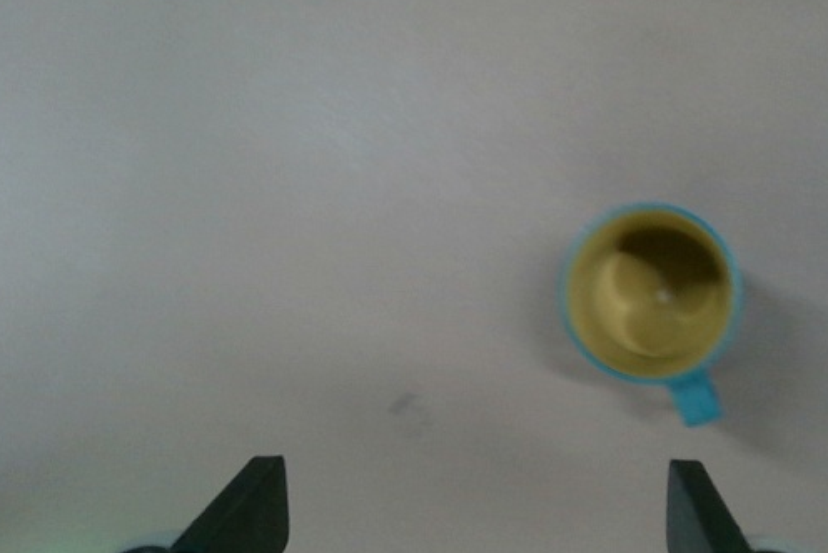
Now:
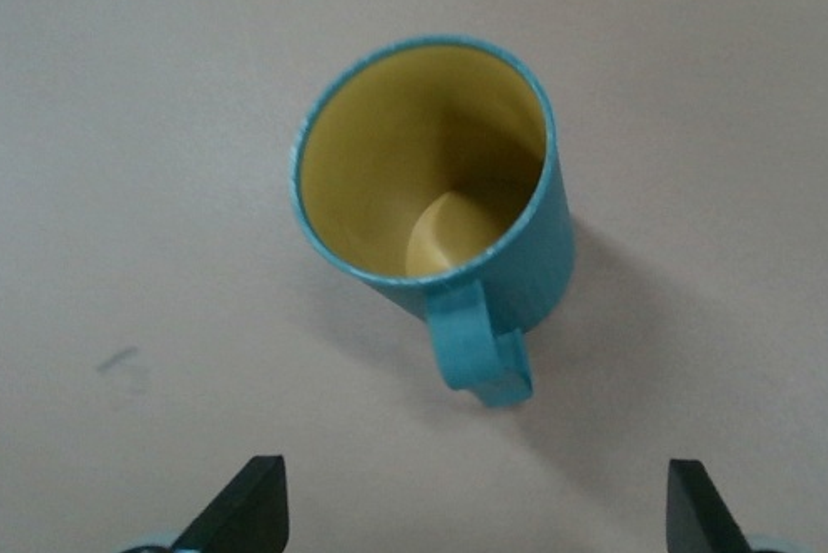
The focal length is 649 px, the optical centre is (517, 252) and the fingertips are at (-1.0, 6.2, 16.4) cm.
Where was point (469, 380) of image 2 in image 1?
[701, 424]
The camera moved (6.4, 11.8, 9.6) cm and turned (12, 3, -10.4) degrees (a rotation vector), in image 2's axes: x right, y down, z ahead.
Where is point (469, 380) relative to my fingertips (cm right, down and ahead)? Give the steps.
Same point in image 1: (701, 424)
Lens distortion: small
Corrected for the turn = (701, 424) rotated by (-12, -3, 10.4) degrees = (630, 607)
Parallax in y = 607 - 380 = 227 px
Pixels from centre = 607 - 252 = 355 px
Depth = (focal length * move down - pixels from centre * move ahead) / parallax = (649 * 11.8 - 355 * 9.6) / 227 = (7658.2 - 3408) / 227 = 4250.2 / 227 = 18.7 cm
Right of the camera = (x - centre x) * depth / focal length = (469 - 517) * 18.7 / 649 = -1.4 cm
Down from the camera = (y - centre y) * depth / focal length = (380 - 252) * 18.7 / 649 = 3.7 cm
Offset = (right, down, depth) - fingertips = (-1.4, 3.7, 18.7) - (-1.0, 6.2, 16.4) = (-0.4, -2.5, 2.3) cm
Between the fingers? no
